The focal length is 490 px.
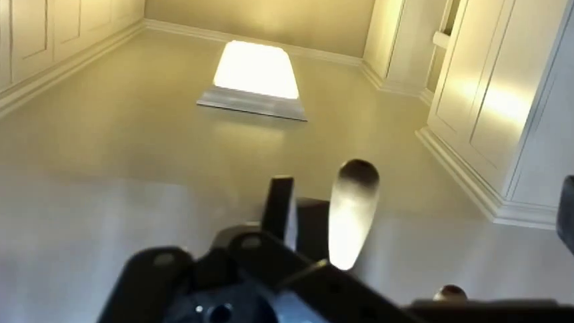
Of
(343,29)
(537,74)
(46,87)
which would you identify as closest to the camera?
(537,74)

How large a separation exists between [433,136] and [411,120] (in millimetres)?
517

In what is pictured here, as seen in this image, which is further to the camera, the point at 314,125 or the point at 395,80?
the point at 395,80

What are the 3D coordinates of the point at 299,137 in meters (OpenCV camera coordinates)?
(0.058, -0.113, 2.254)

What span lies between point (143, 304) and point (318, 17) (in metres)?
4.399

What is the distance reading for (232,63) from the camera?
3081 millimetres

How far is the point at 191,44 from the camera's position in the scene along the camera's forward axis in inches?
152.21

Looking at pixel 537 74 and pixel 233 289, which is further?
pixel 537 74

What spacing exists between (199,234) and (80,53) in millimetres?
1802

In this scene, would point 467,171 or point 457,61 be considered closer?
point 467,171

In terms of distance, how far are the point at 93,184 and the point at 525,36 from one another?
154.9cm

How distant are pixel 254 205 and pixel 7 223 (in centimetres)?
63.9

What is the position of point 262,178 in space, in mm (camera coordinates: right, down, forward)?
(-84, 60, 1759)

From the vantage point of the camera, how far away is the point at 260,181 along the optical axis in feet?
5.684

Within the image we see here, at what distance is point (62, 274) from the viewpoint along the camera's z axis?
44.56 inches

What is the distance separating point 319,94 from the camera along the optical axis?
3.118 metres

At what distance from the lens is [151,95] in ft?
8.059

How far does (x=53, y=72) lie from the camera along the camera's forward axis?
7.853 ft

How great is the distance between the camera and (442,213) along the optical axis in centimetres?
174.1

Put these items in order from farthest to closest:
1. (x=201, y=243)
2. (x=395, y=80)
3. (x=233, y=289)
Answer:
1. (x=395, y=80)
2. (x=201, y=243)
3. (x=233, y=289)

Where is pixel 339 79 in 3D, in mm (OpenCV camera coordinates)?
(400, -630, 3698)

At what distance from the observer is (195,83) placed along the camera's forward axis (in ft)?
9.258

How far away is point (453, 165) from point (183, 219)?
125.9cm
